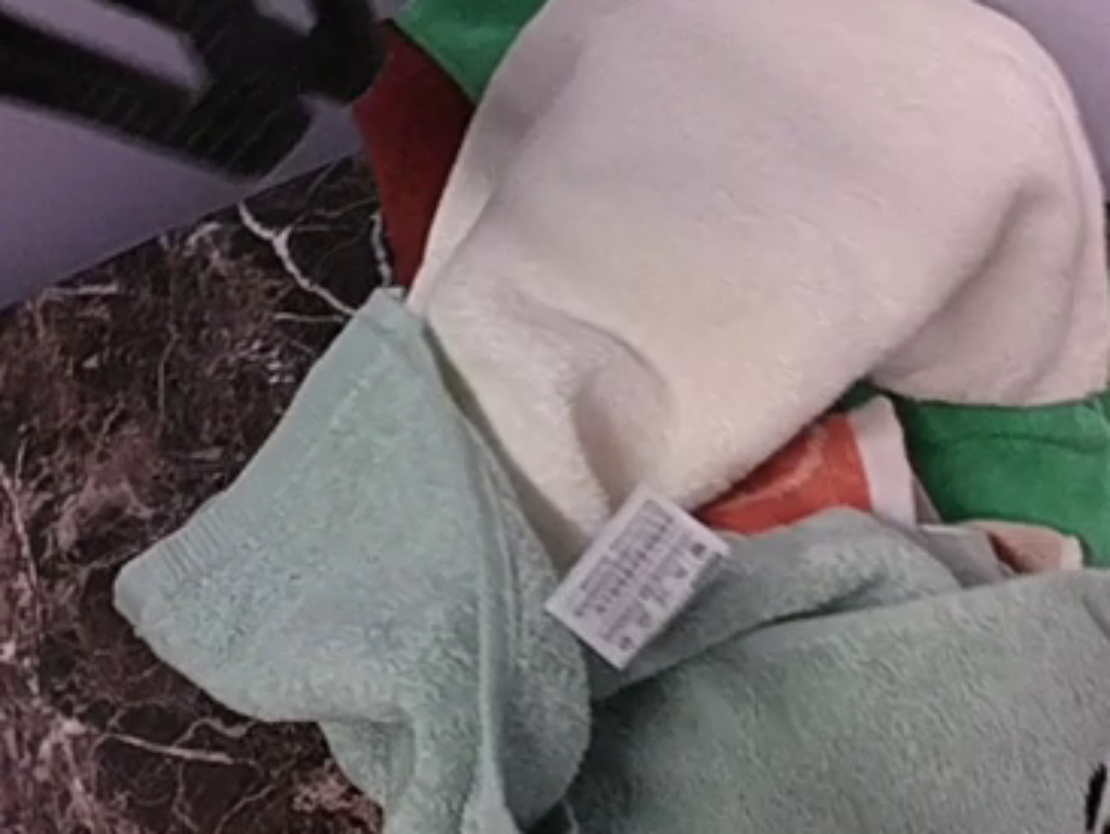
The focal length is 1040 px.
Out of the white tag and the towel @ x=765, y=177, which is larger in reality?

towel

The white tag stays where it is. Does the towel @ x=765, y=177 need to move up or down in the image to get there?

down

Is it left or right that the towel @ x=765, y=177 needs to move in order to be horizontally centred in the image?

left

